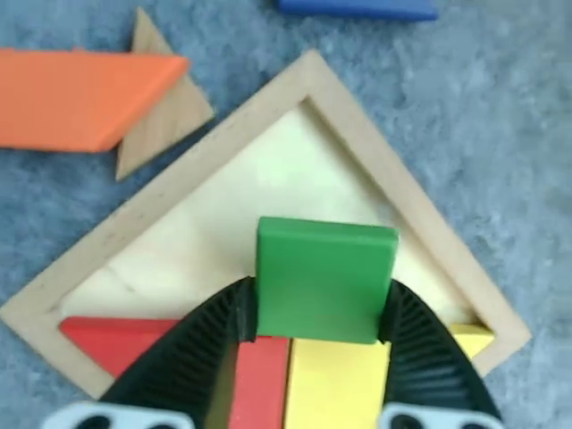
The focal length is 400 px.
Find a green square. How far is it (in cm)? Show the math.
Location: (325, 269)
Edges: (256, 275), (389, 286)
Size in the image = √((389 - 256)² + (286 - 275)²) = 133 px
Physical size ≈ 3.5 cm
Depth = focal length × physical size / size in the image = 400 × 3.5 / 133 = 10.5 cm
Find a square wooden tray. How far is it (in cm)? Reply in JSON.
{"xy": [375, 165], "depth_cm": 12.0}
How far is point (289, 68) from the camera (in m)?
0.11
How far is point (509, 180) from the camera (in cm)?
13.5
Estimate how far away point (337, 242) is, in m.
0.10
